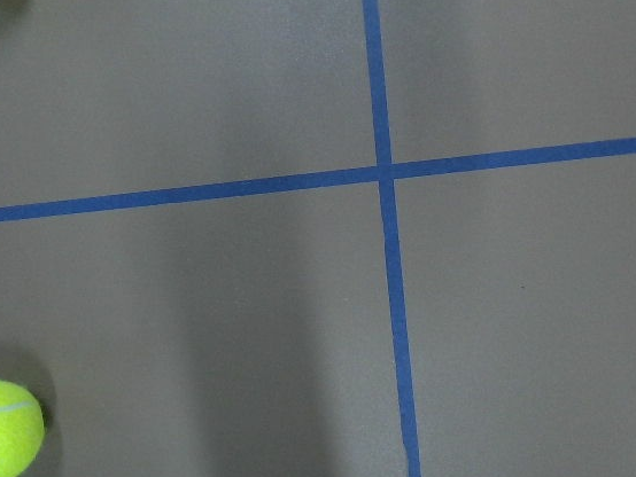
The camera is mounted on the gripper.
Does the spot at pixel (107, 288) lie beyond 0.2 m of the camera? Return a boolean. true
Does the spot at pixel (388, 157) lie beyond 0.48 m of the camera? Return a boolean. false
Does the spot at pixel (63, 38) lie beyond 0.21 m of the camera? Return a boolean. true
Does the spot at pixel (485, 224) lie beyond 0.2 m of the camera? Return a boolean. true
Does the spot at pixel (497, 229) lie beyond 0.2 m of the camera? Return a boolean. true
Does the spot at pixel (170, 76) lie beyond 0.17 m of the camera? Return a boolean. true
